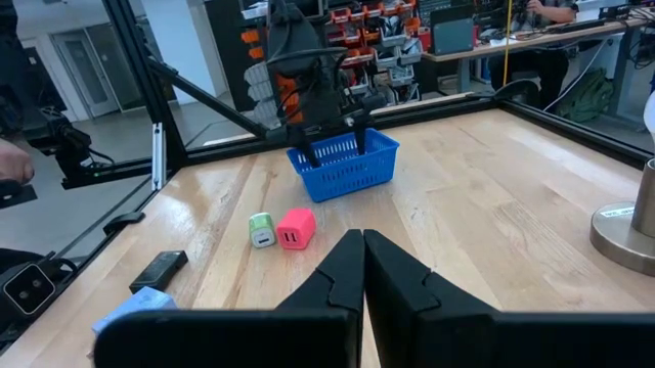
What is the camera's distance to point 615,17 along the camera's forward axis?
2093 mm

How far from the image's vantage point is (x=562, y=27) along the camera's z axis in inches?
85.31

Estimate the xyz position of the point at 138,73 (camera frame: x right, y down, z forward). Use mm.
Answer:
(-384, -227, 663)

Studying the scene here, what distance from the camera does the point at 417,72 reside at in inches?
84.11

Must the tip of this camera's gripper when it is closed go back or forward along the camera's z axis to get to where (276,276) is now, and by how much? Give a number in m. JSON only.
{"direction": "forward", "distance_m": 0.244}

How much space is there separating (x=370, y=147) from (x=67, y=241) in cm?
280.2

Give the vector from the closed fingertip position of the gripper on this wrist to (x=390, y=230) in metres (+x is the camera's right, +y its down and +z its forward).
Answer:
(0.061, 0.034, 0.281)

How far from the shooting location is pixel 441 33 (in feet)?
6.645

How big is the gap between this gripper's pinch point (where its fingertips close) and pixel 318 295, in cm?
4.8

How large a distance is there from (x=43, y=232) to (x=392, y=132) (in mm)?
3170

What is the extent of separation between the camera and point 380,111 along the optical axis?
785 mm

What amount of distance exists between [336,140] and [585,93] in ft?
8.740

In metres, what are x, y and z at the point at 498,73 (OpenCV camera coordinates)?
(1.209, -0.806, 2.355)

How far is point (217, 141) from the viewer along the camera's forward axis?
870 millimetres

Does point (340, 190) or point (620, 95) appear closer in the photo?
point (340, 190)

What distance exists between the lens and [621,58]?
226.5 cm

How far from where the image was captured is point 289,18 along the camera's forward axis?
15.27 inches

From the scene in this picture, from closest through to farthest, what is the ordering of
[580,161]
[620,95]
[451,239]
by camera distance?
[451,239] → [580,161] → [620,95]

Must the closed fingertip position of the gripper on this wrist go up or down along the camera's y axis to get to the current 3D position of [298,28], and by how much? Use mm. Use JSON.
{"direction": "up", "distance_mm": 206}

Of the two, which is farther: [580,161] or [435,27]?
[435,27]

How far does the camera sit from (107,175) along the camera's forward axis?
77.9cm

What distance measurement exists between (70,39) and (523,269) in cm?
572.0

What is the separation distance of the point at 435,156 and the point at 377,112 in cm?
26.6

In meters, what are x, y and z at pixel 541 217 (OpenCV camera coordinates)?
(0.231, 0.034, 0.359)

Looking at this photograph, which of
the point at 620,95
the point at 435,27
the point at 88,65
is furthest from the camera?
the point at 88,65

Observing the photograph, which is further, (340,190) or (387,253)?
(340,190)

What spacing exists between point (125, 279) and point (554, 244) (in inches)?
18.63
